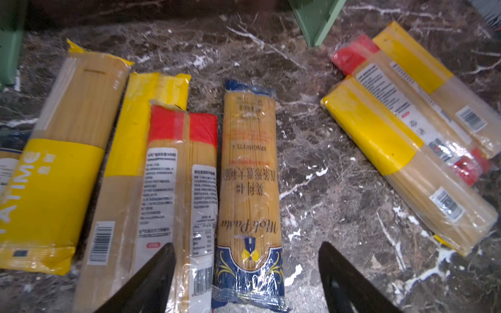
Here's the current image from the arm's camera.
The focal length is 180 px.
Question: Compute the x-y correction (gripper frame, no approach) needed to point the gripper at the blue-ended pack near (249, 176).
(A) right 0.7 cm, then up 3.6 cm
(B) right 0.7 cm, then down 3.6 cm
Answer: B

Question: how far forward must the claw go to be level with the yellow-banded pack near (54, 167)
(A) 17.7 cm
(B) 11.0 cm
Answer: B

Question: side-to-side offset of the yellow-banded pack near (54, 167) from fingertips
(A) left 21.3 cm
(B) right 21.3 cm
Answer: A

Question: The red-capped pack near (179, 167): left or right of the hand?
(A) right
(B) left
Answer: B

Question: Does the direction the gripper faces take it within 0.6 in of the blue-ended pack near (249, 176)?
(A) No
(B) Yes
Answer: A

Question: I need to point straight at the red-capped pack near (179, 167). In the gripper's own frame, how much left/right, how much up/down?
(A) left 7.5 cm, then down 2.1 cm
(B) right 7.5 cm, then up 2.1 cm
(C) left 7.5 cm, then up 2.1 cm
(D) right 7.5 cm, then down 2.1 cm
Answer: A

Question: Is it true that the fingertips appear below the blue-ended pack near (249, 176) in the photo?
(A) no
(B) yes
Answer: B

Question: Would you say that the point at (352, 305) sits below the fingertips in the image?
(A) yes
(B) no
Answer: A

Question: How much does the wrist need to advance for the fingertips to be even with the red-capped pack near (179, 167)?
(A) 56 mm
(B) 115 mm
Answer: B

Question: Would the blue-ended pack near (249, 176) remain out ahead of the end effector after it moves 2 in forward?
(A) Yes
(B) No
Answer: A

